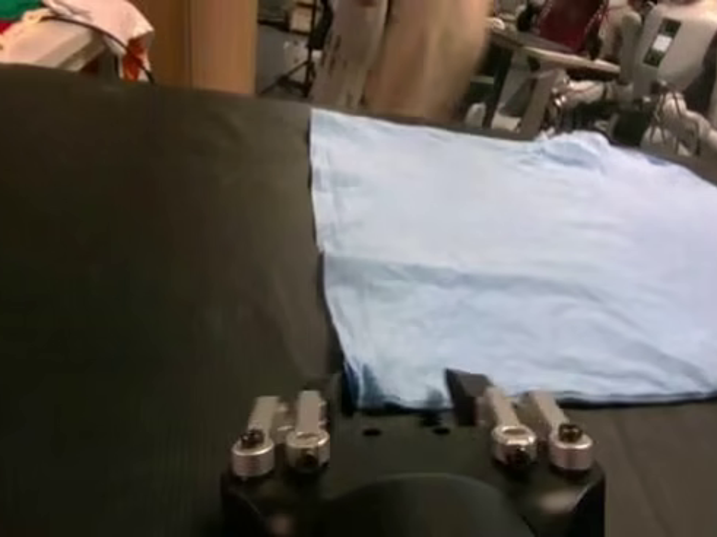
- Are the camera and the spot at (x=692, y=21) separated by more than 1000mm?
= yes
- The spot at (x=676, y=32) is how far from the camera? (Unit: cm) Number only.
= 204.0
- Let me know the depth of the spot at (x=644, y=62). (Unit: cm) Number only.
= 215.6
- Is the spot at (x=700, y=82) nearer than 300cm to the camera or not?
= yes
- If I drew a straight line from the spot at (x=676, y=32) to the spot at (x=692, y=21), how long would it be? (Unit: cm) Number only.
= 6.9
